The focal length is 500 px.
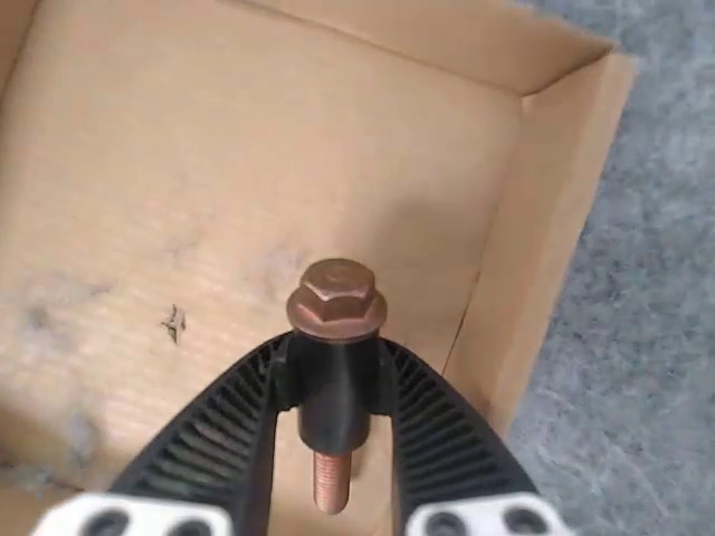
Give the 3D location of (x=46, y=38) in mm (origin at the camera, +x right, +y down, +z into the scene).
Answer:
(-90, -65, 141)

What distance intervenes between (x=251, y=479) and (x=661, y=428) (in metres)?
0.125

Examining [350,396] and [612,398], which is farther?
[612,398]

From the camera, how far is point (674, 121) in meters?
0.138

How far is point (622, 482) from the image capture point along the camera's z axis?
0.493 ft

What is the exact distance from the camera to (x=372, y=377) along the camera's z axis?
11.7 cm

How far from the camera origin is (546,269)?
0.373 ft

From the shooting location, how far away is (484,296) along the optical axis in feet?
0.459

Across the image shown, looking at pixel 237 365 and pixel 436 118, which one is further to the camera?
pixel 436 118

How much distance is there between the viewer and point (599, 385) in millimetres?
146

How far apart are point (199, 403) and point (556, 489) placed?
108 mm

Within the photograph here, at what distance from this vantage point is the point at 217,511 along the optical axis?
0.077 metres

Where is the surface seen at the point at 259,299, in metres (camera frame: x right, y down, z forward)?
(-0.032, 0.009, 0.148)

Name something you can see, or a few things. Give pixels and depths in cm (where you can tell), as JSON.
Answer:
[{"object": "black cylindrical sleeve", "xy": [332, 393], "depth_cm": 11.5}, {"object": "shallow brown cardboard box", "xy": [560, 202]}, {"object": "copper hex-head bolt", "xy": [336, 299], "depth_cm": 10.7}]

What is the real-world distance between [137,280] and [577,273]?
0.415 feet

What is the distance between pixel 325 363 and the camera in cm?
11.2

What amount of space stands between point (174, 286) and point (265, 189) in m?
0.039
